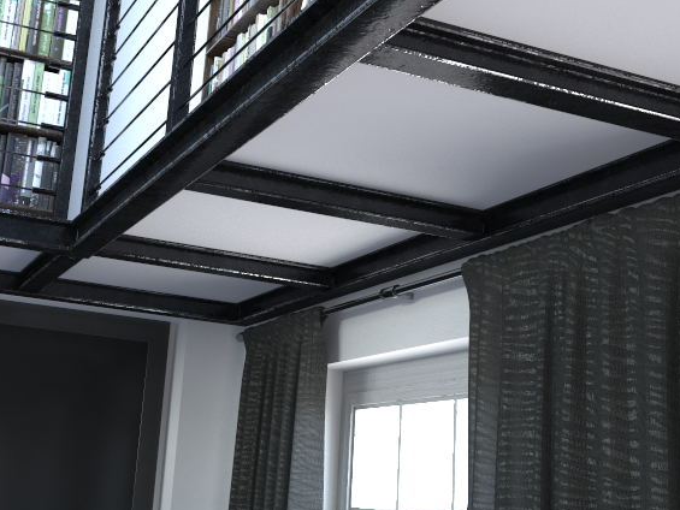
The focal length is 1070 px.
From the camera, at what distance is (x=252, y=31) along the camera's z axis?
409 cm

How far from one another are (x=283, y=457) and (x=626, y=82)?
2058 mm

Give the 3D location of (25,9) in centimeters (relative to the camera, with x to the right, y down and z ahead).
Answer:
(-118, -93, 392)

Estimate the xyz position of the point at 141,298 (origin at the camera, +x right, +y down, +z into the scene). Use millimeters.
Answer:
(-780, 172, 4162)

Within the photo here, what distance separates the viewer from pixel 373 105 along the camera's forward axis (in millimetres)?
2078

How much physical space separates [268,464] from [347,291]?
0.66 metres

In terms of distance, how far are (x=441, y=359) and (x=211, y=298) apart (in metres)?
1.30

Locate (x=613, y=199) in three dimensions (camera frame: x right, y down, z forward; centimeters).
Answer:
(59, -12, 234)

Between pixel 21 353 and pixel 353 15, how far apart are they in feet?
9.64

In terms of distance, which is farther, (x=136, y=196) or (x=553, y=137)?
(x=136, y=196)

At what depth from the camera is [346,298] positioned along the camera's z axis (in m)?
3.60

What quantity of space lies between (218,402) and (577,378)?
2243 millimetres

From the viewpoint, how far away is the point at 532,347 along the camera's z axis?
2488mm

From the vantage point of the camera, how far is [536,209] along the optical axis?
8.57 feet

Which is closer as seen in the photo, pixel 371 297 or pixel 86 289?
pixel 371 297

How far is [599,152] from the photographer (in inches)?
89.8

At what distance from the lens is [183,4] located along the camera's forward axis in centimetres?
248

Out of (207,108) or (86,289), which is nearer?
(207,108)

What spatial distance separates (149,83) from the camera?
4395 mm

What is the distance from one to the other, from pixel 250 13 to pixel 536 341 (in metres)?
2.13

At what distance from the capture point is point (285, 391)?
3624mm

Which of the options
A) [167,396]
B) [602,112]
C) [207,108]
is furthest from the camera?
[167,396]

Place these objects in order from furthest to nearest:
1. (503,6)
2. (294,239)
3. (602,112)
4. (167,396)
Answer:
(167,396)
(294,239)
(602,112)
(503,6)
